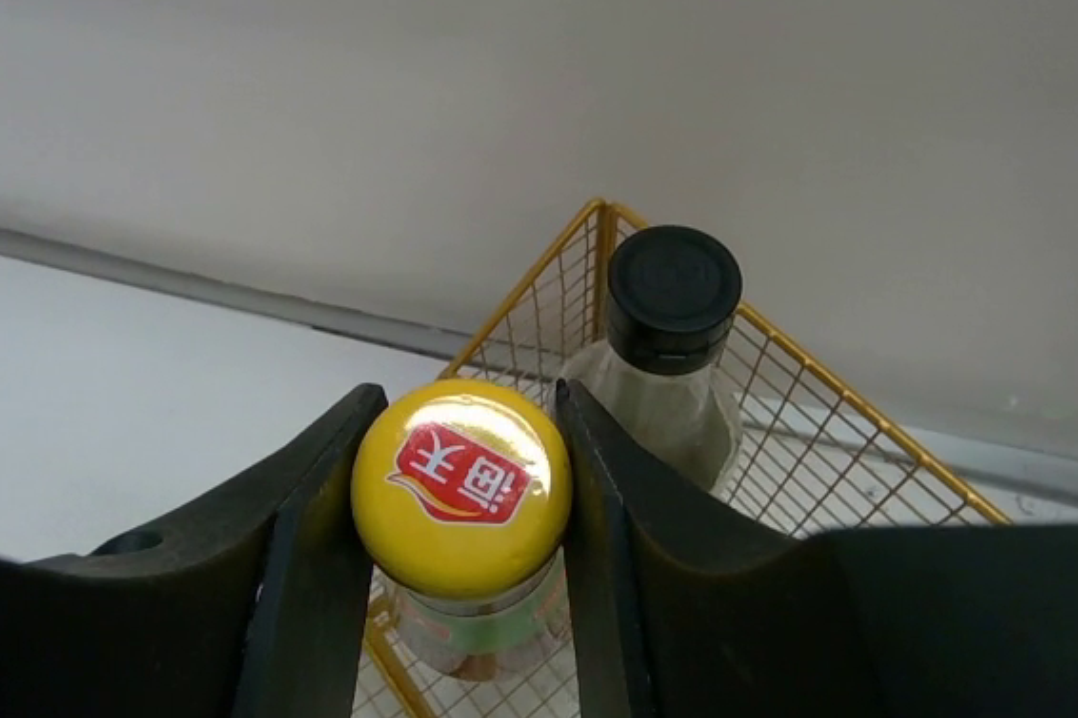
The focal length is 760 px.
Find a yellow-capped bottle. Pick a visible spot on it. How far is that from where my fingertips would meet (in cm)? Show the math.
Where the fingertips would meet: pixel (472, 398), depth ≈ 14.9 cm
Yellow-capped bottle: pixel (463, 471), depth ≈ 10.8 cm
Ahead = object depth − fingertip depth = 10.8 − 14.9 = -4.1 cm
Right of the fingertips ≈ 0.0 cm
Down from the fingertips ≈ 0.5 cm
Total distance = √(ahead² + right² + down²) = √((-4.1)² + 0.0² + 0.5²) = 4.1 cm
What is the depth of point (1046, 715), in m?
0.03
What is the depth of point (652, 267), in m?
0.18
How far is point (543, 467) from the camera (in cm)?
11.0
